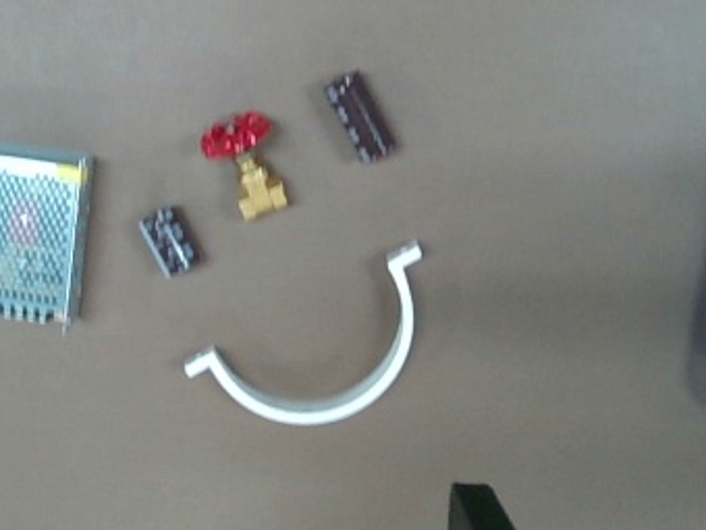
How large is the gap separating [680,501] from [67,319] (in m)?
0.499

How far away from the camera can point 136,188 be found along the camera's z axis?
0.597 meters

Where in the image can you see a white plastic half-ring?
(312, 414)

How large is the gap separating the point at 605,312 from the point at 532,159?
13.2 centimetres

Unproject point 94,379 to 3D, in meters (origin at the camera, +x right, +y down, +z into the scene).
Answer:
(-0.207, 0.091, 0.628)

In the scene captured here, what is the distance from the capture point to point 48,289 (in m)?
0.573

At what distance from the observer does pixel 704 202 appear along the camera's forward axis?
2.045 feet

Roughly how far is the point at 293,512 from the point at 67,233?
0.289 m

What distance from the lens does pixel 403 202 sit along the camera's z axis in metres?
0.611

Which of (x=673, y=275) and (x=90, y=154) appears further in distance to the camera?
(x=673, y=275)

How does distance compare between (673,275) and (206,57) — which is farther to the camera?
(673,275)

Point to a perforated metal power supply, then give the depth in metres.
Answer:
[17, 233], 0.563 metres

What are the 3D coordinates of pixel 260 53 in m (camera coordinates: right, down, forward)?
(-0.068, -0.156, 0.581)

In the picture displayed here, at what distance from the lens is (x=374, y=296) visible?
2.053 ft

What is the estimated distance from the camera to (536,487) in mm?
666

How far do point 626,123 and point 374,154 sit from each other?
18.7 cm

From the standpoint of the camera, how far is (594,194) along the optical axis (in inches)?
24.32

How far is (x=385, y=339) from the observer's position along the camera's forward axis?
63.4 centimetres
